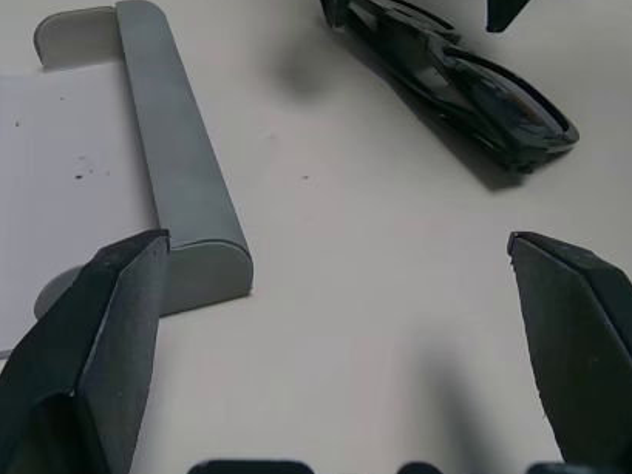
The distance between the lens and point column 468, row 320 is 169 mm.
The distance of point column 428, row 37 from point column 359, row 110 is about 43 mm.
Between point column 583, row 443 and point column 187, row 443, the one that comes first in depth is point column 583, row 443.
Along the camera's viewing axis, point column 428, row 37 is 248 mm out.
